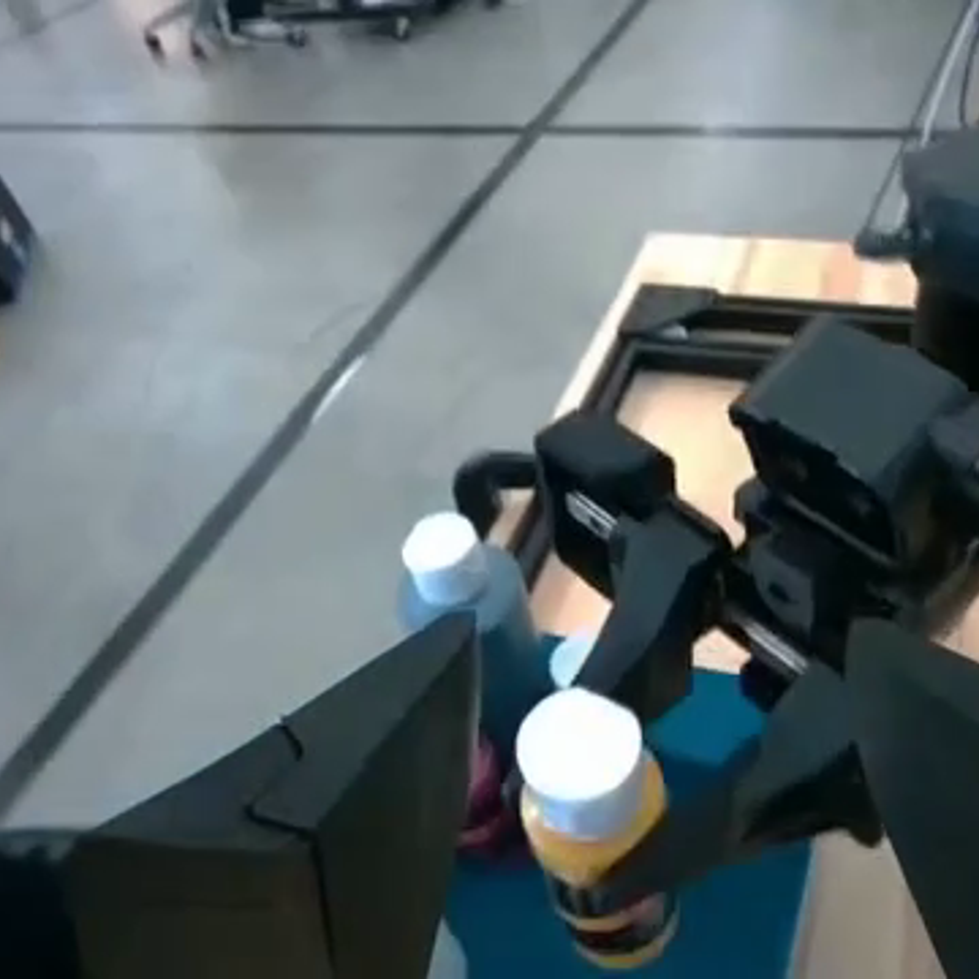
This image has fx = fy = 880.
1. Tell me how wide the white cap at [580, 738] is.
2.6 cm
